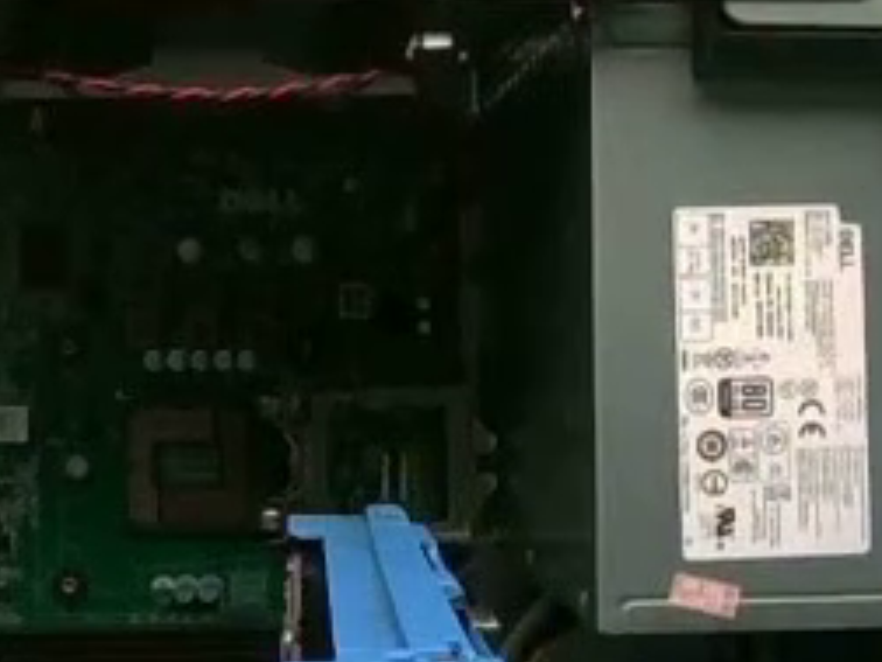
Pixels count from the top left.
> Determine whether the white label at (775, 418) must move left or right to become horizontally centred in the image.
left
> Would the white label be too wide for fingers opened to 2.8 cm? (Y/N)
Y
